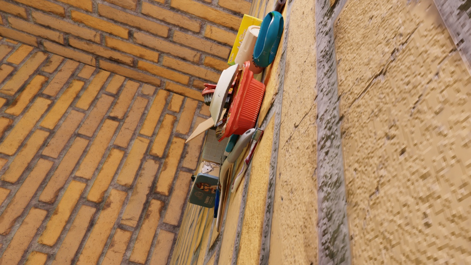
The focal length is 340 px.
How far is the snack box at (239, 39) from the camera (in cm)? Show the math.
Edge pixels: (248, 14), (231, 65)
Actual size across the line of sight ≈ 17.3 cm
Size in the image = √((248 − 231)² + (65 − 14)²) = 54 px
Distance = focal length × actual size ÷ size in the image = 340 × 17.3 ÷ 54 = 108.9 cm
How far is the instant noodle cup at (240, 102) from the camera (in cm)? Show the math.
Edge pixels: (249, 62), (218, 141)
Actual size across the line of sight ≈ 21.1 cm
Size in the image = √((249 − 218)² + (141 − 62)²) = 85 px
Distance = focal length × actual size ÷ size in the image = 340 × 21.1 ÷ 85 = 84.4 cm
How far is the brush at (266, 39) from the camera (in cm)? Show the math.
Edge pixels: (276, 11), (259, 67)
Actual size across the line of sight ≈ 14.1 cm
Size in the image = √((276 − 259)² + (67 − 11)²) = 59 px
Distance = focal length × actual size ÷ size in the image = 340 × 14.1 ÷ 59 = 81.3 cm
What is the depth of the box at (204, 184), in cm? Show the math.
Edge pixels: (209, 162), (200, 206)
Actual size across the line of sight ≈ 13.9 cm
Size in the image = √((209 − 200)² + (206 − 162)²) = 45 px
Distance = focal length × actual size ÷ size in the image = 340 × 13.9 ÷ 45 = 105.0 cm
